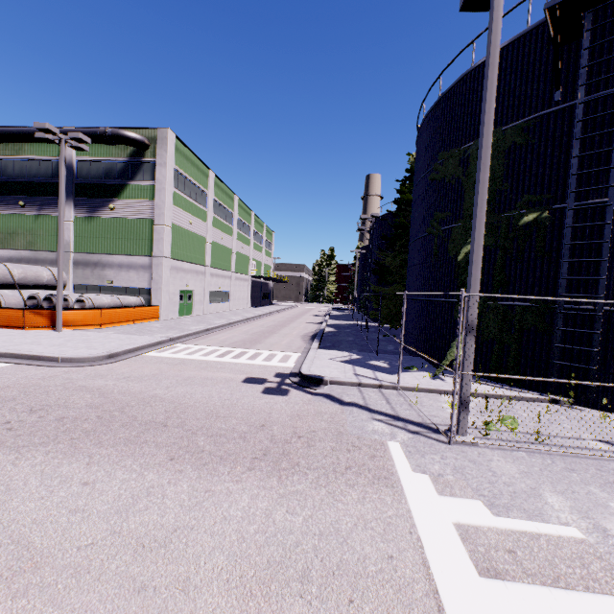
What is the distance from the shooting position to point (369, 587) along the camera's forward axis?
3.21 m

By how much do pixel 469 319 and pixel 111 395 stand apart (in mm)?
8995

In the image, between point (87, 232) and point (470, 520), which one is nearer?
point (470, 520)

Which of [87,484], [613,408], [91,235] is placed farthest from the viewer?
[91,235]

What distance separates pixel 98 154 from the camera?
24781mm

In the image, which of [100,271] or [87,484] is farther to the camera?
[100,271]

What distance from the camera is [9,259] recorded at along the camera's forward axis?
25922mm

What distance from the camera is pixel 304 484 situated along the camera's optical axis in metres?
4.88

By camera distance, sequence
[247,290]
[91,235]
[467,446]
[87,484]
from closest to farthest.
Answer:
[87,484]
[467,446]
[91,235]
[247,290]

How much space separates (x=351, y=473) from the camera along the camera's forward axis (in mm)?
5246

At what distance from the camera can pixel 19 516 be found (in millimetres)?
3881

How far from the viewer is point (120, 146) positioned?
24.6 m

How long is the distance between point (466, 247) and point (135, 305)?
2262 cm

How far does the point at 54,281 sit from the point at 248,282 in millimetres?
26952

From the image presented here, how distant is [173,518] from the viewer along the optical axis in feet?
13.1

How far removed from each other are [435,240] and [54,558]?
48.4 feet

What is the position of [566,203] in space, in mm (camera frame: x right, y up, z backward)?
(8004, 3181, -9469)

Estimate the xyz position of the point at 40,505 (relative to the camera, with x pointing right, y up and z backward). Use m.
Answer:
(-3.55, -2.64, -4.10)

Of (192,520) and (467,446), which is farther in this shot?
(467,446)

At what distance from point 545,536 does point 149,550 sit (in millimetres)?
4994

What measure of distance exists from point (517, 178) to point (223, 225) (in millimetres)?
31712

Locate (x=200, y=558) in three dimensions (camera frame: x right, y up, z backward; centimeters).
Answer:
(-120, -281, -343)

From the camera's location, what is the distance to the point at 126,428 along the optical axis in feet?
21.0
